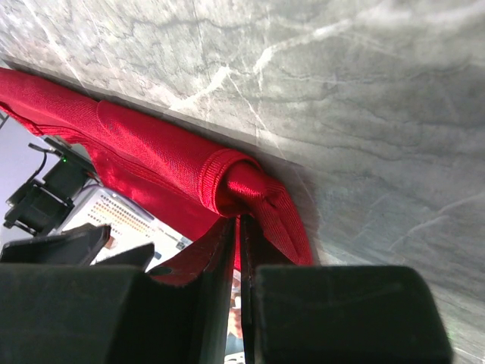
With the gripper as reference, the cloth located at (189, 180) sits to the left.
